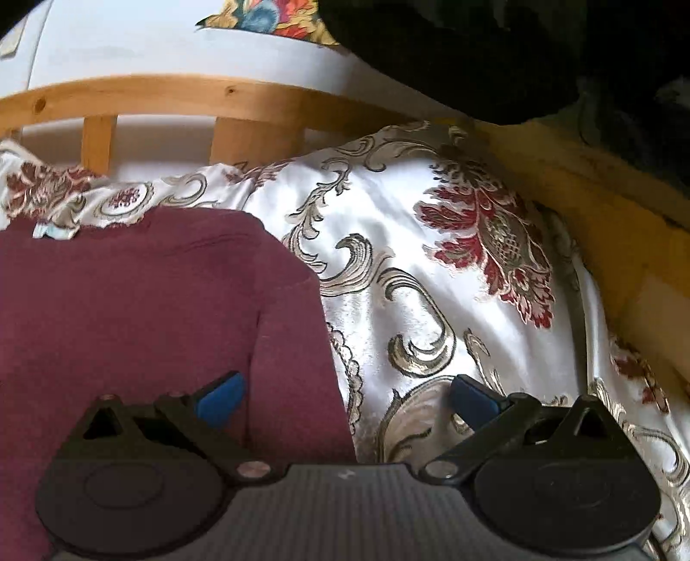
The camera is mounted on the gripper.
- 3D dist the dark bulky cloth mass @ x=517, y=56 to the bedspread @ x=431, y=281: 0.18 m
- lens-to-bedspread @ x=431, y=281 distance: 0.21 m
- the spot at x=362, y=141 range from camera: 0.33 m
